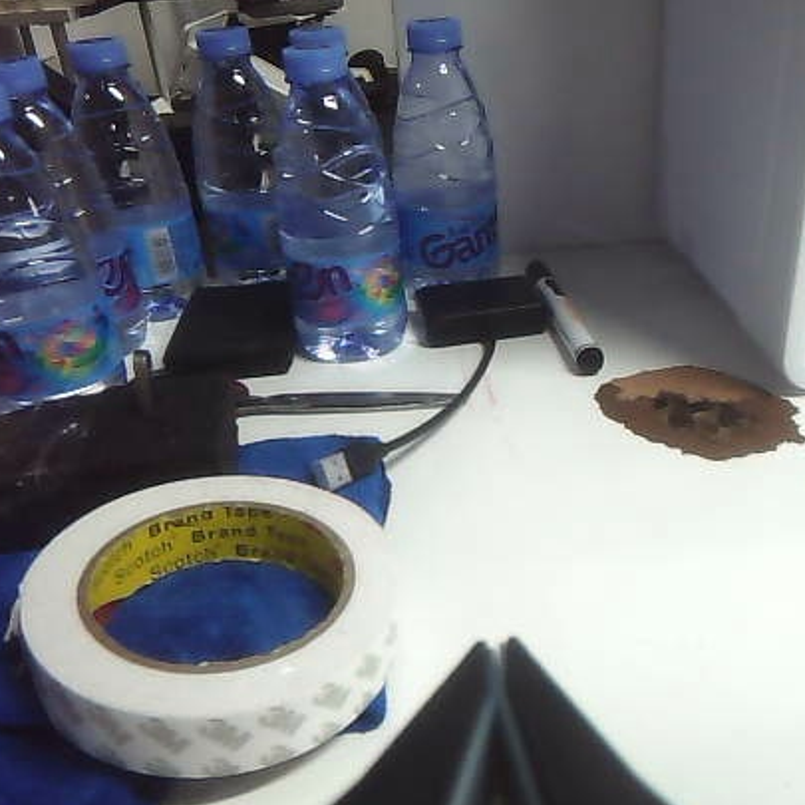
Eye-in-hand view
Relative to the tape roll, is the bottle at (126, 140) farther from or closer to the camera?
Farther.
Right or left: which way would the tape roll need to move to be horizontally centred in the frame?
Right.
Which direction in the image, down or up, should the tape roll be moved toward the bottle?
Up.
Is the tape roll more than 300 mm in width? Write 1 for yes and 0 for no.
0
